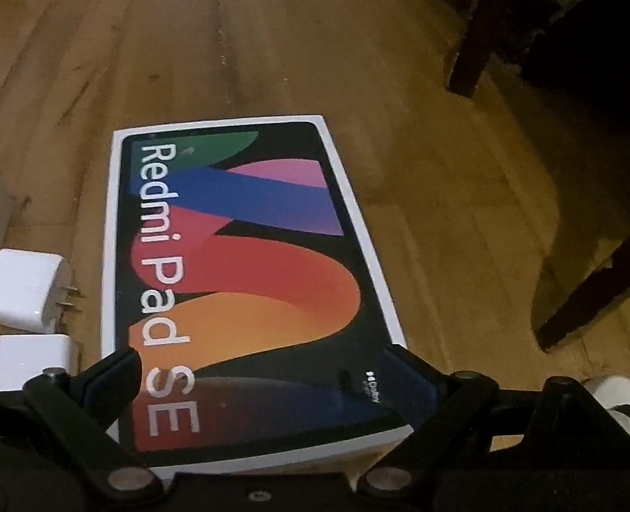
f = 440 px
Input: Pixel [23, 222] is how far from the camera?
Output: Approximately 29.2 centimeters.
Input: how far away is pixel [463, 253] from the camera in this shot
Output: 35.0 centimeters or so.
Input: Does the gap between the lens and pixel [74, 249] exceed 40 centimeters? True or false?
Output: false
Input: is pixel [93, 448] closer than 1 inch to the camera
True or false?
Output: false
